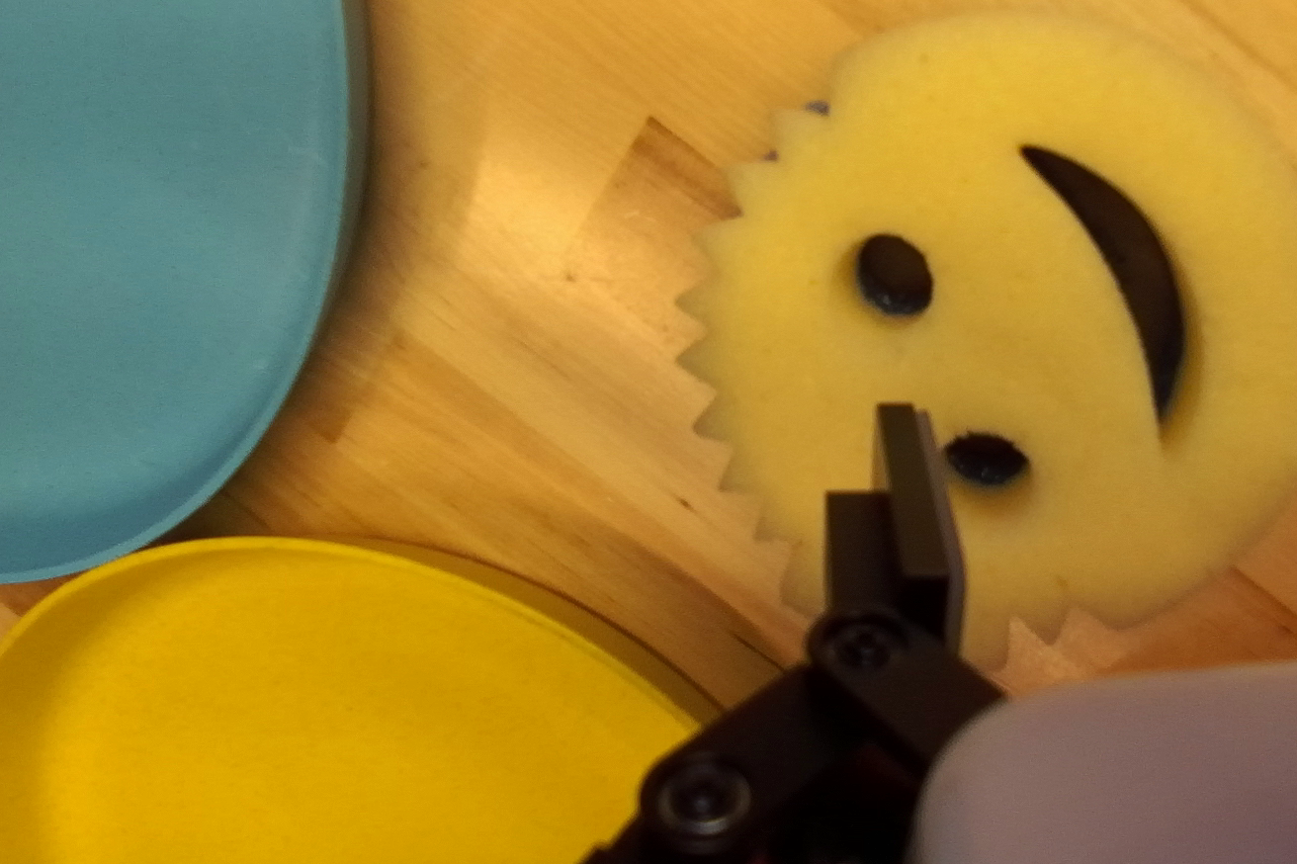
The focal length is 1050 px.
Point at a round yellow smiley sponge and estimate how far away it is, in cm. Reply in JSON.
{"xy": [1145, 480], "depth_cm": 16.5}
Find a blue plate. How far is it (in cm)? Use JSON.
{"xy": [104, 54], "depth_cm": 21.5}
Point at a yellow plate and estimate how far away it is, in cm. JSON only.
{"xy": [302, 751], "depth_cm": 27.0}
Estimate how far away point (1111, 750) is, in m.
0.073
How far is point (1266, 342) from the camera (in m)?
0.155
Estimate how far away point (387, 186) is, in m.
0.217
